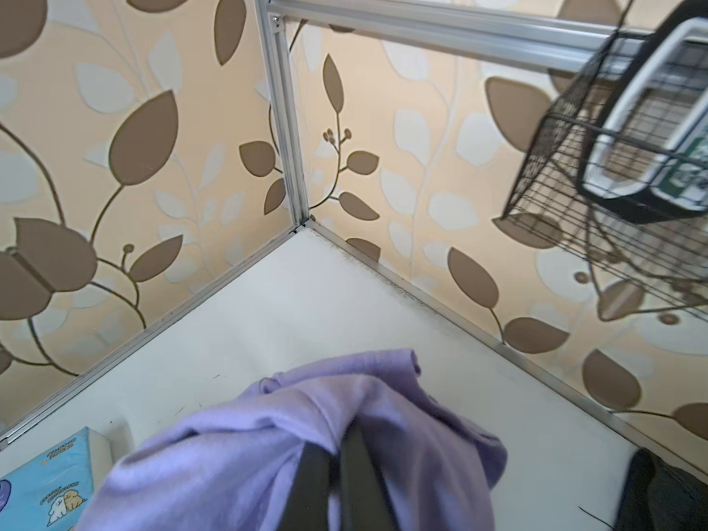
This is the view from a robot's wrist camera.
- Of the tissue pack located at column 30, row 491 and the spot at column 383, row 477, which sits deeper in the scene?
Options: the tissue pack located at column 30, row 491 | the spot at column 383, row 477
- the tissue pack located at column 30, row 491
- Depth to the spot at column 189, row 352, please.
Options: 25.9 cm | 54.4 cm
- 54.4 cm
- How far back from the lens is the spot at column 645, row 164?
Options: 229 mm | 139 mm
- 229 mm
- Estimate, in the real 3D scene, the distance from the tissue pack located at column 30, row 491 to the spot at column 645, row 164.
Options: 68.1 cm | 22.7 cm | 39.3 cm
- 68.1 cm
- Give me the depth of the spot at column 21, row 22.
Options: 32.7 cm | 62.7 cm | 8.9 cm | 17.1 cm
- 32.7 cm
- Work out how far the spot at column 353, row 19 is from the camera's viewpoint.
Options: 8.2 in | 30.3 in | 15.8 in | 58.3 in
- 15.8 in
